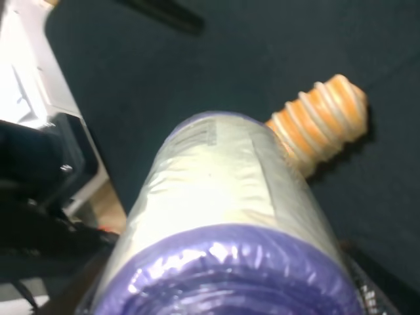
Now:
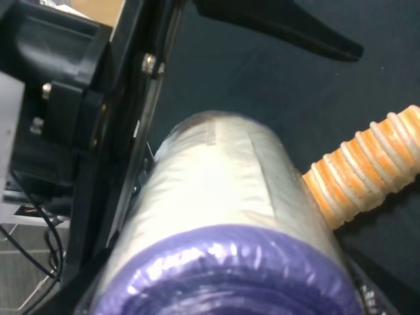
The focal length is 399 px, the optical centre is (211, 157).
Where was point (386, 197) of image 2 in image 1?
[318, 166]
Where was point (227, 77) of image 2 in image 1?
[164, 50]
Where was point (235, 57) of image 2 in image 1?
[171, 28]
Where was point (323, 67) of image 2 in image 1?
[258, 39]
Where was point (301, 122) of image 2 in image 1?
[238, 95]
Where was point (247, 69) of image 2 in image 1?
[184, 41]
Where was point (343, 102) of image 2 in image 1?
[278, 75]
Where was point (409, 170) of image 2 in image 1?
[336, 139]
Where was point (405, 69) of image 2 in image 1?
[336, 41]
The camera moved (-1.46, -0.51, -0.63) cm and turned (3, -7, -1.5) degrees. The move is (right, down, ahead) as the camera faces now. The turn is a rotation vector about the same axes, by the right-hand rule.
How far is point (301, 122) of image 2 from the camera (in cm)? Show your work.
In image 1: (238, 95)
Lens distortion: small
Without the rotation = (238, 95) rotated by (-3, 7, 1.5) degrees = (289, 117)
Disparity in x = 289 − 301 = -12 px
Pixels from centre = 289 − 211 = 78 px
Depth = (focal length × move right − pixels from centre × move ahead) ÷ disparity = (399 × (-1.46) − 78 × (-0.63)) ÷ (-12) = (-582.54 − (-49.14)) ÷ (-12) = -533.4 ÷ (-12) = 44.4 cm
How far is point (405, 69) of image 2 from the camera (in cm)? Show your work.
In image 1: (336, 41)
Lens distortion: small
Without the rotation = (336, 41) rotated by (-3, 7, 1.5) degrees = (393, 62)
Disparity in x = 393 − 405 = -12 px
Pixels from centre = 393 − 211 = 182 px
Depth = (focal length × move right − pixels from centre × move ahead) ÷ disparity = (399 × (-1.46) − 182 × (-0.63)) ÷ (-12) = (-582.54 − (-114.66)) ÷ (-12) = -467.88 ÷ (-12) = 39.0 cm
